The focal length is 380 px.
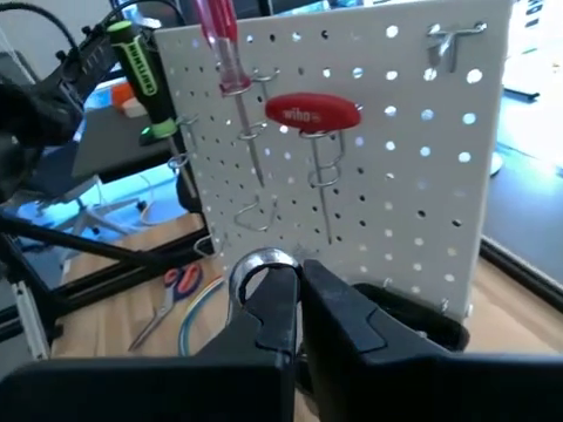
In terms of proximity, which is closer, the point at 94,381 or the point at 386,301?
the point at 94,381

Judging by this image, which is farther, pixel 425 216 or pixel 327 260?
pixel 327 260

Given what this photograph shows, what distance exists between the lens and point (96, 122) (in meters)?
1.289

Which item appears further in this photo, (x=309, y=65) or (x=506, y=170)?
(x=506, y=170)

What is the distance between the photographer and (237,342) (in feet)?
0.198

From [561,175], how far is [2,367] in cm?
249.7

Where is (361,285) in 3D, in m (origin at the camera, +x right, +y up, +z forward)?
(0.074, -0.069, 0.353)

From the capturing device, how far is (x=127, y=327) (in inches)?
25.56

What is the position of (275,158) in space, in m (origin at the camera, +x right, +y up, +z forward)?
(-0.006, 0.048, 0.352)

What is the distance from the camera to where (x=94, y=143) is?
1.117 metres

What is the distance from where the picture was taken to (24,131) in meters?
0.362

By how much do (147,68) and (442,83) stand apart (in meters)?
0.264

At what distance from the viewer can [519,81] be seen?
2.922 metres

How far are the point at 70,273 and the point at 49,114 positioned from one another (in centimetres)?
55.4

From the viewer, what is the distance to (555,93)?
279.3 centimetres

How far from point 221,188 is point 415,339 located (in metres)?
0.391

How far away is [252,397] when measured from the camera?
0.115 feet
